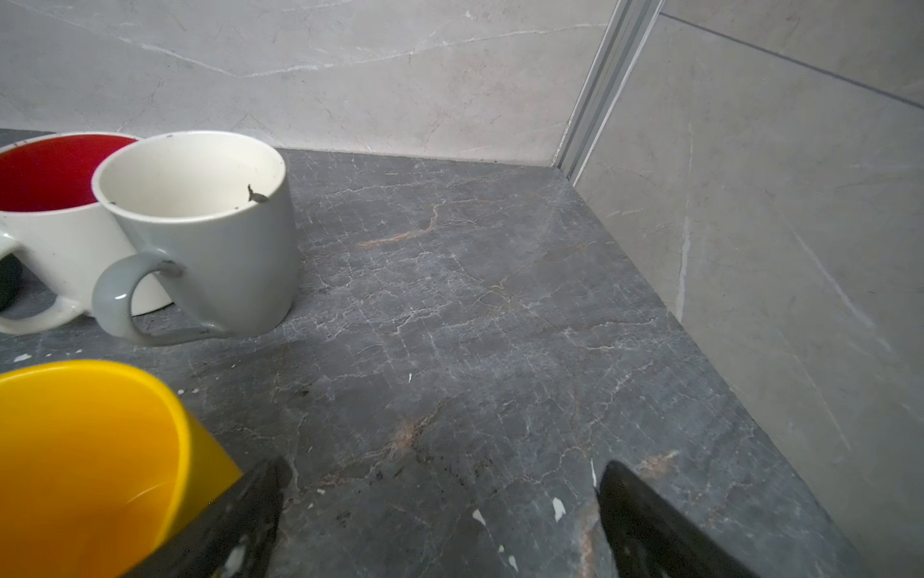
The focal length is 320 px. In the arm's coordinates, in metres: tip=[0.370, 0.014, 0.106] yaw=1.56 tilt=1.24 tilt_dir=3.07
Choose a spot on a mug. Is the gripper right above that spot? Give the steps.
Mug: pixel (85, 461)
Where the gripper would land: (406, 539)
Gap right in the picture ≈ -0.127 m
Gap up in the picture ≈ 0.014 m
Picture right, in the arm's axes = (cos(yaw), sin(yaw)) = (cos(1.56), sin(1.56)) = (0.011, 1.000)
Picture up, in the arm's axes = (-sin(yaw), cos(yaw)) = (-1.000, 0.011)
Move = gap right · picture right + gap up · picture up = -0.127 · (0.011, 1.000) + 0.014 · (-1.000, 0.011) = (-0.015, -0.127) m
New position = tip + move = (0.370, 0.014) + (-0.015, -0.127) = (0.355, -0.113) m
Length of the move = √((-0.015)² + (-0.127)²) = 0.128 m
Lined up (within 0.02 m)? 0.128 ≥ 0.02, so no
